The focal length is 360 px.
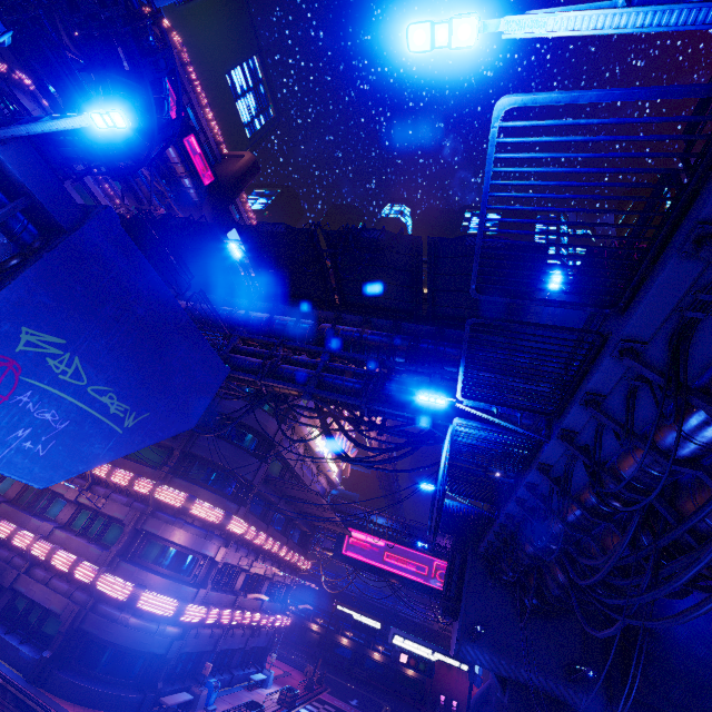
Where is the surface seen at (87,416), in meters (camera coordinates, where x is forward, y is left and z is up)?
(9.52, 7.18, -1.62)

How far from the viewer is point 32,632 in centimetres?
1805

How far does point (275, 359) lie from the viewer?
16.8 metres

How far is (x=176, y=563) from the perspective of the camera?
20.2 m

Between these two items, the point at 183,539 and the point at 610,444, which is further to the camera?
the point at 183,539

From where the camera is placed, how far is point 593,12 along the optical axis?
124 inches

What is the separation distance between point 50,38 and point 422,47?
2380 cm

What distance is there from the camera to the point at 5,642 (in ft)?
57.7

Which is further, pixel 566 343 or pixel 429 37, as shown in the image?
pixel 566 343

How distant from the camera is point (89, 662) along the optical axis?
1738 cm

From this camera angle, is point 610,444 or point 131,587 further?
point 131,587

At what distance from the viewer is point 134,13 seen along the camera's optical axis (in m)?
13.5

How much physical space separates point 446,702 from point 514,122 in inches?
2609

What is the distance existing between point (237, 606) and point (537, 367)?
81.6 ft

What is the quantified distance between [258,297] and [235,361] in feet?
13.0

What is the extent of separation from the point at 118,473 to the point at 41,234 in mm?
18153

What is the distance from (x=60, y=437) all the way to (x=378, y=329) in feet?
41.4

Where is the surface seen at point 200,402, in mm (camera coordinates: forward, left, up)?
(13453, 5865, -1745)

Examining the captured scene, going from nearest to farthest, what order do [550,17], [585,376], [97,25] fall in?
[550,17] → [585,376] → [97,25]

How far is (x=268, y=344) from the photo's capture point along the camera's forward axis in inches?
728

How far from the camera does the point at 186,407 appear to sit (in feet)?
42.0

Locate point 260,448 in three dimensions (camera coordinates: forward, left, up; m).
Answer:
(25.06, 6.70, -6.54)

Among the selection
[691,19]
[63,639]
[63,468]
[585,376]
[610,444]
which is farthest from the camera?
[63,639]
